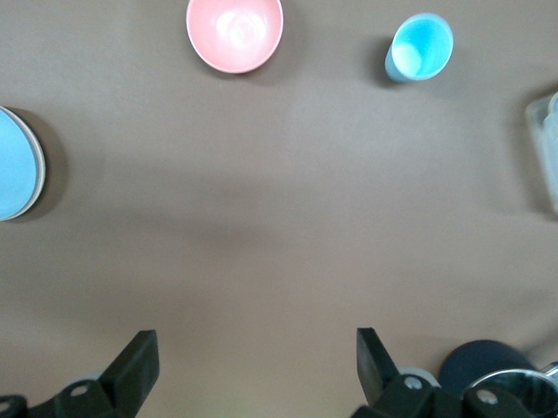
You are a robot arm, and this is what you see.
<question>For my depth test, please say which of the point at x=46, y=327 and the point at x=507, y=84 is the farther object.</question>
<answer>The point at x=46, y=327 is farther.</answer>
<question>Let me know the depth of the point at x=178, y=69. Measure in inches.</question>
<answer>Approximately 21.2 inches.</answer>
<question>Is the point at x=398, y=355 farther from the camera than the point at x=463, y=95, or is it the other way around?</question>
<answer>The point at x=398, y=355 sits farther back.</answer>
